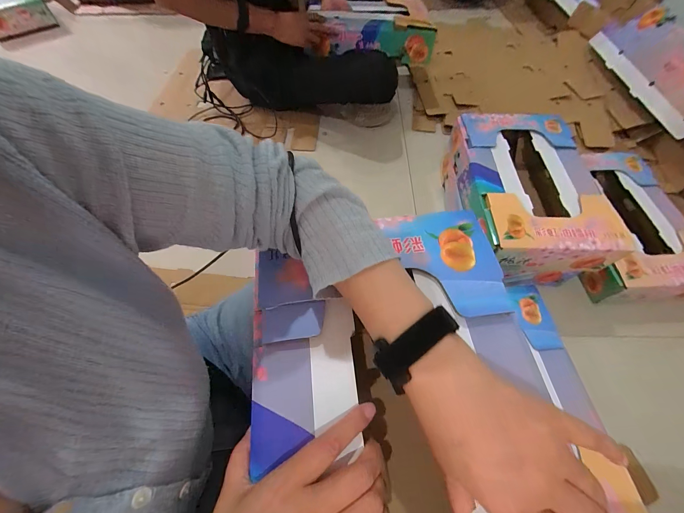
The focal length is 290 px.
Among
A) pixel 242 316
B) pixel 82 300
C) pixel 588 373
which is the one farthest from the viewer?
pixel 588 373

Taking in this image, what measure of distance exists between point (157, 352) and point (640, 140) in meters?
1.38

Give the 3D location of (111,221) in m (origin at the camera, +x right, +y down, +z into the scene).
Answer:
(-0.136, -0.021, 0.171)

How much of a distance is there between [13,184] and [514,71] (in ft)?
4.78

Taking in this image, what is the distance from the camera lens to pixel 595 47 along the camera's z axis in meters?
1.12

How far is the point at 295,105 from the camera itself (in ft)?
3.25

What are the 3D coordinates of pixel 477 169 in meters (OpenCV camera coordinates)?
(0.302, -0.194, 0.648)

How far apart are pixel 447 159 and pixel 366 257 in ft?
2.32

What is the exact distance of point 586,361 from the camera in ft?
2.04

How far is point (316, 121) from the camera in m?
1.02

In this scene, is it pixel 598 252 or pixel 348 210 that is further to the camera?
pixel 598 252

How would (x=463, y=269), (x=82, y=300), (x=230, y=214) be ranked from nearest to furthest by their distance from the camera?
(x=82, y=300) → (x=230, y=214) → (x=463, y=269)

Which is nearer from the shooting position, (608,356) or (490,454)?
(490,454)

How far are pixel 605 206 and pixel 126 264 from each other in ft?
2.45

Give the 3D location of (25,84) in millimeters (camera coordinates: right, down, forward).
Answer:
(-147, -80, 135)

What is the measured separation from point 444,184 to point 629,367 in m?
0.58

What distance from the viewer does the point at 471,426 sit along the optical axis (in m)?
0.19

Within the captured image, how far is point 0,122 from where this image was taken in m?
0.12

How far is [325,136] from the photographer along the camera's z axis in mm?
960

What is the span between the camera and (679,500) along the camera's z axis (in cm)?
48.1

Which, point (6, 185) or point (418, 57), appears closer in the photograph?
point (6, 185)

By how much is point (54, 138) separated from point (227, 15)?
693 mm

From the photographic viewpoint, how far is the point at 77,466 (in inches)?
6.44
